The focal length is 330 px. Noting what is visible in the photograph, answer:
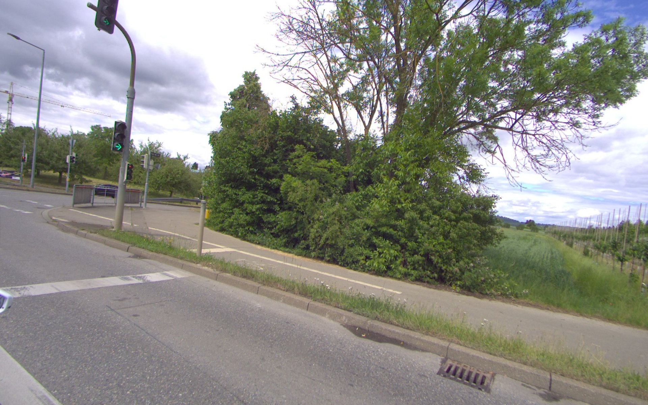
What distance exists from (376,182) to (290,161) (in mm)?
3532

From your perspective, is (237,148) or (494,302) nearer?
(494,302)

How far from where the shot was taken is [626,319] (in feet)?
28.3

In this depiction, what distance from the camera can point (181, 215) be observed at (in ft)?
66.4

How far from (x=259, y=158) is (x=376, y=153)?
4726 millimetres

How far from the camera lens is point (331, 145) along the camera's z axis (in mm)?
16043

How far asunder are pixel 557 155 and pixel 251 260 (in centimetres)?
908

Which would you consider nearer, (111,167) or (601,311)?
(601,311)

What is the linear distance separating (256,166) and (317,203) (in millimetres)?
3534

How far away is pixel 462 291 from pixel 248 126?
9988 millimetres

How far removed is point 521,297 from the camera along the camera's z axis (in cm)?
954

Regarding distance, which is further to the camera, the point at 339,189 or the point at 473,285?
the point at 339,189

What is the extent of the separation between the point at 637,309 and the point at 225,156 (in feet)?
50.1

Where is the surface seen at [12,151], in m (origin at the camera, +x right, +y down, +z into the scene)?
(-39.70, -7.36, 42.20)

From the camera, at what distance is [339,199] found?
11.3m

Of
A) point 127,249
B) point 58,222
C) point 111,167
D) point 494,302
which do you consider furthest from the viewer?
point 111,167

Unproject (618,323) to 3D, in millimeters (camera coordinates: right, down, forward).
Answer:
(7431, 2729, 8457)

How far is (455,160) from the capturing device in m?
12.7

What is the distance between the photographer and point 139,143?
48409 mm

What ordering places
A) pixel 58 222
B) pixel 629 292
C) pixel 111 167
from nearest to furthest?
pixel 58 222, pixel 629 292, pixel 111 167

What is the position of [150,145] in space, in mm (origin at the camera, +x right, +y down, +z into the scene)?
(-25616, -9242, 48680)

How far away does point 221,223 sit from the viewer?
15501 mm

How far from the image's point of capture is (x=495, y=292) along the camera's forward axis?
934 cm
